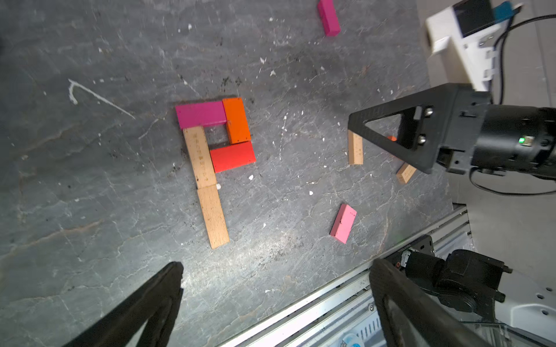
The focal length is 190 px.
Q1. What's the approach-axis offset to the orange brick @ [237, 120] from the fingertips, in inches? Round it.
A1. About 8 in.

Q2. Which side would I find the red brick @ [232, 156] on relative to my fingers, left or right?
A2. left

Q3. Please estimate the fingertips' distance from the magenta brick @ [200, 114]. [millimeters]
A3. The gap is 223 mm.

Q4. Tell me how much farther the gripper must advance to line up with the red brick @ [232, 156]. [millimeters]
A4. About 186 mm.

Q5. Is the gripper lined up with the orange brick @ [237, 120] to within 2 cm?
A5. no

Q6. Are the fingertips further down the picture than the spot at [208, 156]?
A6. Yes.

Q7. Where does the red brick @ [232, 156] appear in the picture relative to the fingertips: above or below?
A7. The red brick @ [232, 156] appears above the fingertips in the picture.

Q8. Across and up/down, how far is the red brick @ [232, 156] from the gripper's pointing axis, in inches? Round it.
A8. Move the gripper 2 in to the left and 1 in down.

